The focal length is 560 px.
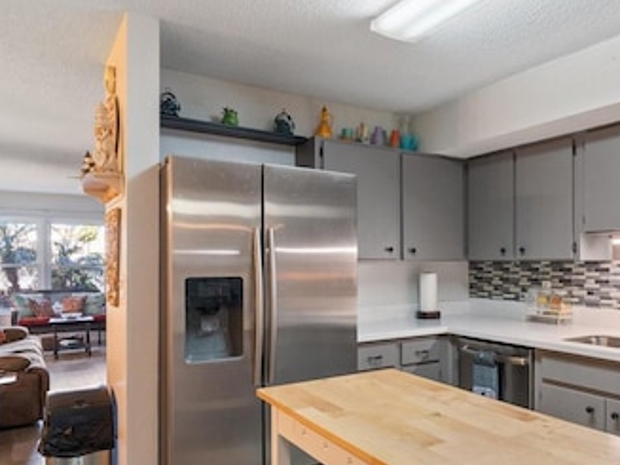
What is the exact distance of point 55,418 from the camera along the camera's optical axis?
2.94 metres

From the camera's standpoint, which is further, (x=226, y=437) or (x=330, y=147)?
(x=330, y=147)

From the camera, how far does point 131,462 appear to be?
273cm

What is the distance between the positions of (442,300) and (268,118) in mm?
1859

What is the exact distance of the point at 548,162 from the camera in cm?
328

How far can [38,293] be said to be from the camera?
9.68 meters

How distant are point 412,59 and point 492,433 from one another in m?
2.26

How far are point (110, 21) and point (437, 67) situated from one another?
5.45 ft

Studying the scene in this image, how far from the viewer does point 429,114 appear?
404 cm

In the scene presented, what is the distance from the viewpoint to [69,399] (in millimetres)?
3056

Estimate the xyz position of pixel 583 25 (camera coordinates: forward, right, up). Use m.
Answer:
(2.46, 1.29, 0.98)

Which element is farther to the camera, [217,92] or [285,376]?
[217,92]

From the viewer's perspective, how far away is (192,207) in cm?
266

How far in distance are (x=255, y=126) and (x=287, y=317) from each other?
4.89ft

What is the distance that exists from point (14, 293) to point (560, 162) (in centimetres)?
914

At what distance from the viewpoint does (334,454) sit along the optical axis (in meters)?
1.51

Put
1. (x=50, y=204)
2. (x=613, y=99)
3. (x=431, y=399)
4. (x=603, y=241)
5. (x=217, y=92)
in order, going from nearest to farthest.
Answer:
(x=431, y=399)
(x=613, y=99)
(x=603, y=241)
(x=217, y=92)
(x=50, y=204)

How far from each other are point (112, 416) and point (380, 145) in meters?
2.28

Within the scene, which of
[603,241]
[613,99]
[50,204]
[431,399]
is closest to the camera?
[431,399]

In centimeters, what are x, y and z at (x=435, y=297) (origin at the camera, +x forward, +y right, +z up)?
(395, 93, -47)

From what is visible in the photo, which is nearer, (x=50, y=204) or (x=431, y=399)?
(x=431, y=399)

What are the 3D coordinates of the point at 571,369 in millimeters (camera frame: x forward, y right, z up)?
(2597, 1325, -694)

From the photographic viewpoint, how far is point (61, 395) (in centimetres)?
313
